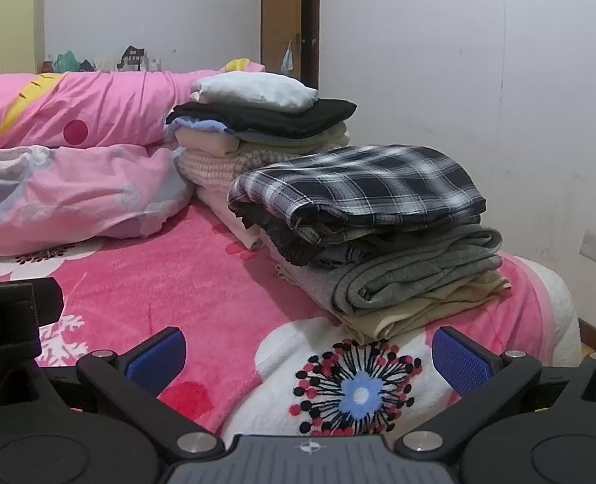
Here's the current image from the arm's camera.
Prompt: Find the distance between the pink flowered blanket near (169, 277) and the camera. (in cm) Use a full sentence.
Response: The photo places the pink flowered blanket near (169, 277) at a depth of 53.1 centimeters.

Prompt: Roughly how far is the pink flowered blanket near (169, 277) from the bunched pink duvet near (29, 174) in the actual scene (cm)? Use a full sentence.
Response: The pink flowered blanket near (169, 277) and the bunched pink duvet near (29, 174) sit about 35.1 centimeters from each other.

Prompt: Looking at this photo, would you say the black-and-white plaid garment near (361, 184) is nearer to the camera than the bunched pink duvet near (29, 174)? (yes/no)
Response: yes

